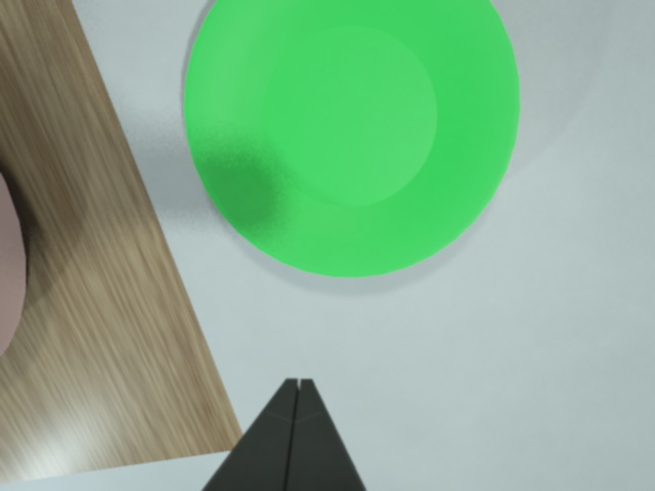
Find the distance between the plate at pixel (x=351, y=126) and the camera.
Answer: Close to 0.219 m.
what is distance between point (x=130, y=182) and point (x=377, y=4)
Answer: That's roughly 0.158 m.
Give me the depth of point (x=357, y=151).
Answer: Roughly 0.223 m from the viewpoint.
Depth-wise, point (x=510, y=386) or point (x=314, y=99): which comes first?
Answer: Point (x=314, y=99) is closer.
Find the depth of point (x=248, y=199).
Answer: 0.227 m from the camera.
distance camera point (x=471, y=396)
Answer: Somewhere near 0.268 m.
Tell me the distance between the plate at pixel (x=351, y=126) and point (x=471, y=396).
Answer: Approximately 0.176 m.
